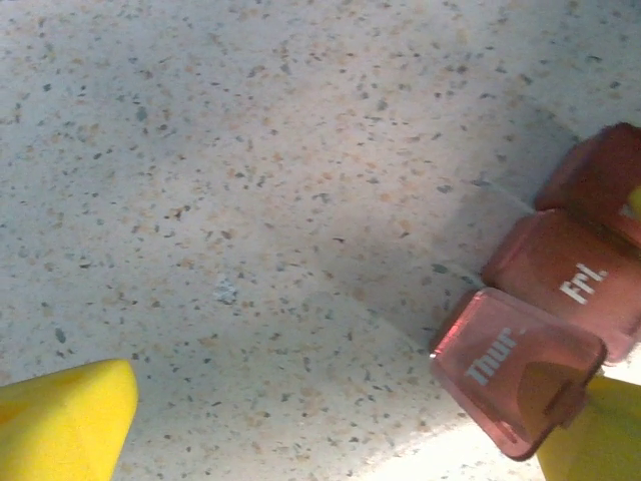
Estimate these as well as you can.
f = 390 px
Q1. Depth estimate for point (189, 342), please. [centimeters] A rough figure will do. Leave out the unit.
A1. 14

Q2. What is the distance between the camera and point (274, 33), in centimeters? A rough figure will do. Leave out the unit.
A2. 14

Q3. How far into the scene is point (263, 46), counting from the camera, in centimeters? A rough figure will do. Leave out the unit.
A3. 14

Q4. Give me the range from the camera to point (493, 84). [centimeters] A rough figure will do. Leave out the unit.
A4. 13

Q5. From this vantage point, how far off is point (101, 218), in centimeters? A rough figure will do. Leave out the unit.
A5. 14

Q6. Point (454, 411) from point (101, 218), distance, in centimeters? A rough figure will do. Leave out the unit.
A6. 14

